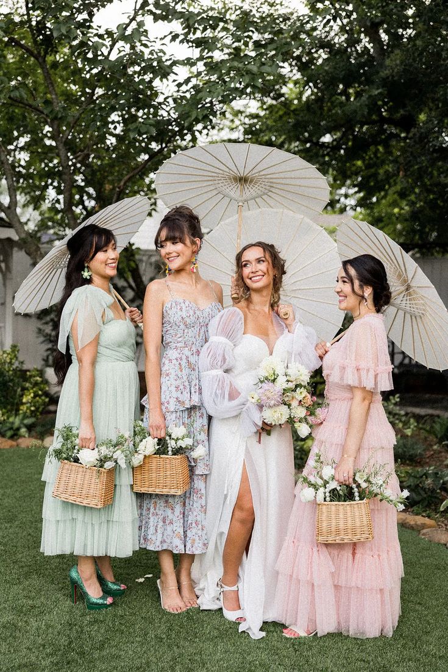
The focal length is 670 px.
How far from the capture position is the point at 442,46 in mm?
8250

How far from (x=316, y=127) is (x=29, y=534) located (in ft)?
23.7

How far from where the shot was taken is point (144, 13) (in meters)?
7.09

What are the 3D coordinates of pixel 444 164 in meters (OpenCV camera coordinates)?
(2.93, -2.28, 8.88)

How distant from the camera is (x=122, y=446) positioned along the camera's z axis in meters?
3.58

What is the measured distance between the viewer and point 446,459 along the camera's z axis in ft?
25.8

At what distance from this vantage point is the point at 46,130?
29.1 feet

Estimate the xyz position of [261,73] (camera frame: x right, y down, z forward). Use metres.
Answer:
(0.38, -2.65, 6.71)

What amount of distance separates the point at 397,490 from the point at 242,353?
44.0 inches

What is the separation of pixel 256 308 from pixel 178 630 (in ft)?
5.89

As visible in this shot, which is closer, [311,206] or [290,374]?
[290,374]

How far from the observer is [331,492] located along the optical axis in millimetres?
3414

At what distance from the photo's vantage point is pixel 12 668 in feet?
10.1

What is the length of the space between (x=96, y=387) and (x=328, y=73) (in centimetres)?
706

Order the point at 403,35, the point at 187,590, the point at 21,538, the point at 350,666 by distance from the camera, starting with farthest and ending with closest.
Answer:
1. the point at 403,35
2. the point at 21,538
3. the point at 187,590
4. the point at 350,666

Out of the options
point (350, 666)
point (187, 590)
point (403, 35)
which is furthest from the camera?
point (403, 35)

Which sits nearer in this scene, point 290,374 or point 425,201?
point 290,374

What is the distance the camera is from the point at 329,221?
9680mm

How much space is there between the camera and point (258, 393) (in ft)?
11.4

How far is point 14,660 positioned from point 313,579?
1.51 m

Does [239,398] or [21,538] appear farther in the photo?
[21,538]

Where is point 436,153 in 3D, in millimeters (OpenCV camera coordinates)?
(2908, -2500, 9109)

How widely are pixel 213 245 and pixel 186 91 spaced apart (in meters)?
3.40
